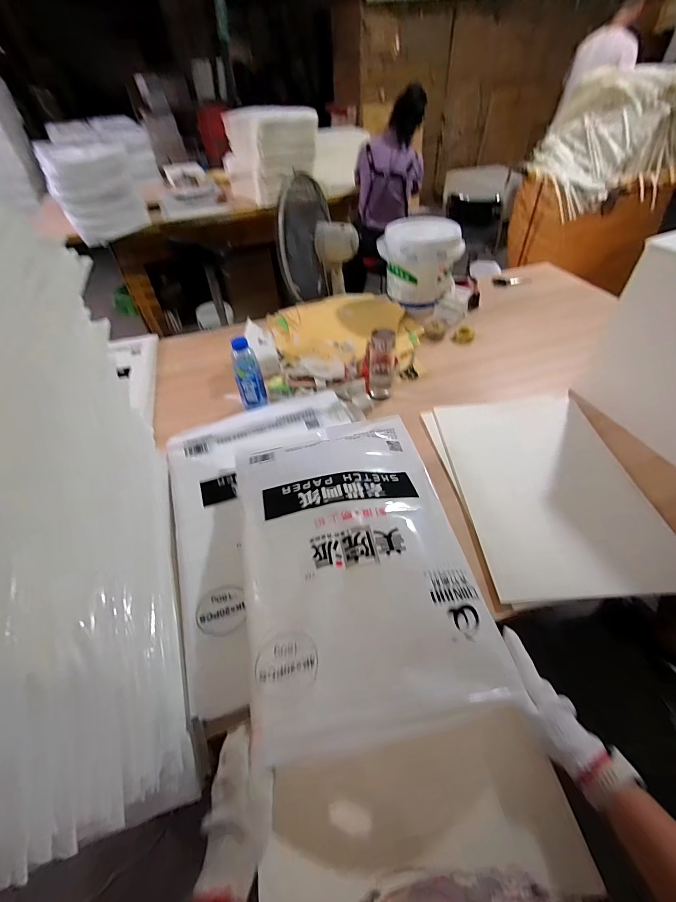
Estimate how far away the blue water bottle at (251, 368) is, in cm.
93.9
